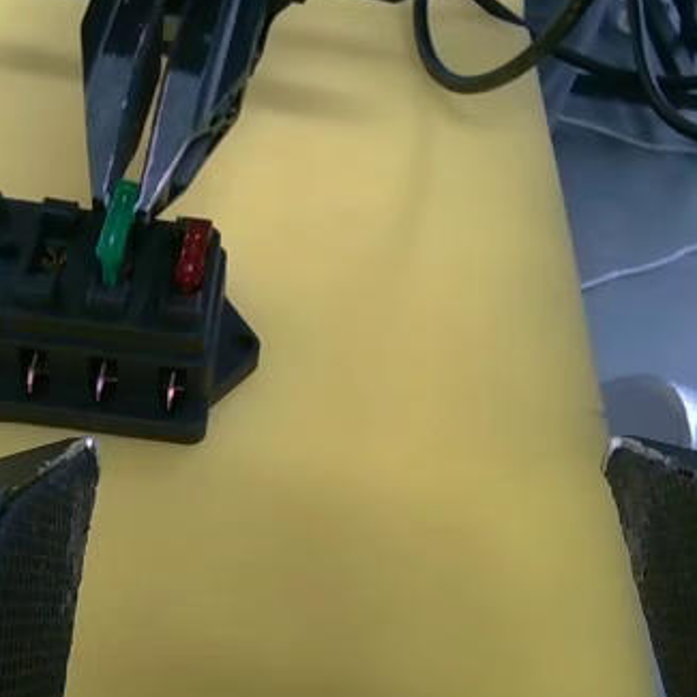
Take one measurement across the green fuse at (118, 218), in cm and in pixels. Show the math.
Actual size ~ 2.2 cm
Edge pixels: (103, 282), (129, 178)
Size in pixels = sqrt((129 - 103)**2 + (282 - 178)**2) = 107 px
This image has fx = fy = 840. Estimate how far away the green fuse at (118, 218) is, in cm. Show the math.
Depth = focal length * actual size / size in pixels = 840 * 2.2 / 107 = 17.3 cm
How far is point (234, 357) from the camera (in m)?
0.195
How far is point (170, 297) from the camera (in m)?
0.170
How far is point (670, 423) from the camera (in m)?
0.376
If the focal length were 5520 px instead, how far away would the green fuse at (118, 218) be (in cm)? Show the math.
Depth = focal length * actual size / size in pixels = 5520 * 2.2 / 107 = 113.5 cm
